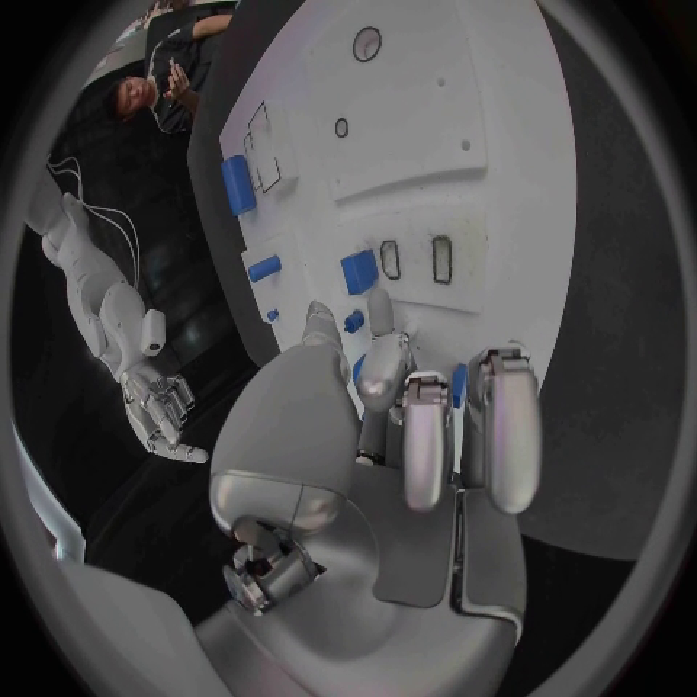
The photo places point column 477, row 231 at a depth of 8.8 centimeters.
Looking through the camera, point column 256, row 176 is about 17.7 centimeters away.
The actual distance between point column 477, row 231 and point column 334, row 279 is close to 13.0 centimeters.
Point column 397, row 219 lies at roughly 11.5 centimeters from the camera.
From the camera's viewpoint, the closer of point column 334, row 279 and point column 195, row 375 is point column 334, row 279.
Measured from the camera, point column 243, row 230 is 26.5 centimeters away.
